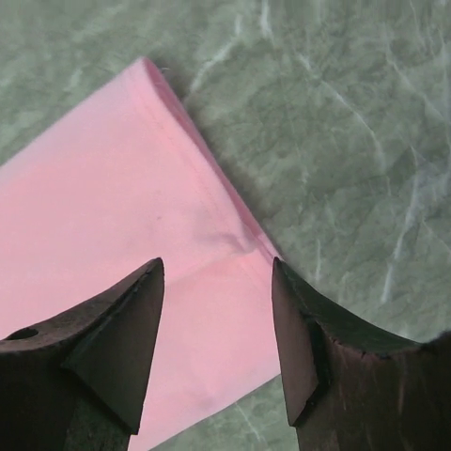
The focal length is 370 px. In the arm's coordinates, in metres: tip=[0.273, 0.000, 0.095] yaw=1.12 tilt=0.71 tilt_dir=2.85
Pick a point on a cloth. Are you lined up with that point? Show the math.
Cloth: pixel (120, 187)
Where the gripper would land if it went straight down: (239, 233)
Gap right in the picture ≈ -0.080 m
Gap up in the picture ≈ 0.025 m
Picture right, in the arm's axes = (cos(yaw), sin(yaw)) = (cos(1.12), sin(1.12)) = (0.436, 0.900)
Picture up, in the arm's axes = (-sin(yaw), cos(yaw)) = (-0.900, 0.436)
Move = gap right * picture right + gap up * picture up = -0.080 * (0.436, 0.900) + 0.025 * (-0.900, 0.436) = (-0.057, -0.061) m
New position = tip + move = (0.273, 0.000) + (-0.057, -0.061) = (0.216, -0.061) m
Length of the move = sqrt((-0.057)^2 + (-0.061)^2) = 0.083 m
Lined up (within 0.02 m)? 0.083 >= 0.02, so no
